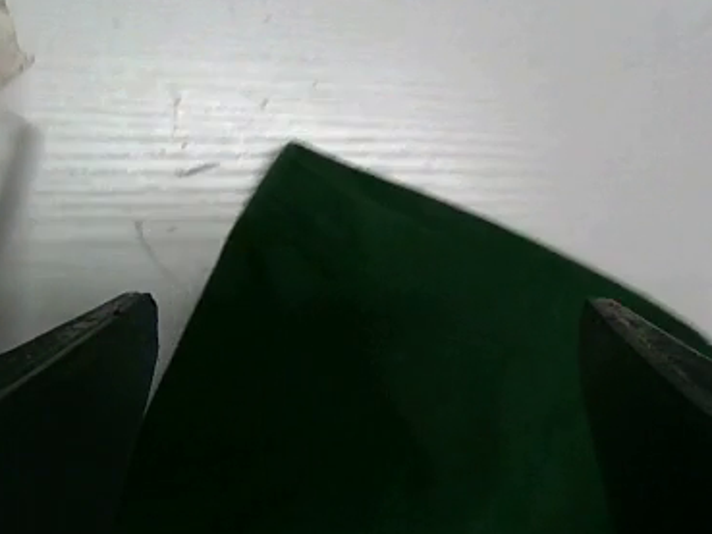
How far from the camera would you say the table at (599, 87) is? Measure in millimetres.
Approx. 262 millimetres

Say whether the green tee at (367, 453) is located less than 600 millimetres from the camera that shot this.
Yes

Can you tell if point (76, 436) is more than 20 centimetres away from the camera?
No

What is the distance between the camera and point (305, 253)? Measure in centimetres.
Approx. 24.4 centimetres

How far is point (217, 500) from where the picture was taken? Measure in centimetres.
Approx. 24.4 centimetres

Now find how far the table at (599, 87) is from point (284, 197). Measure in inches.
Approx. 4.6 inches

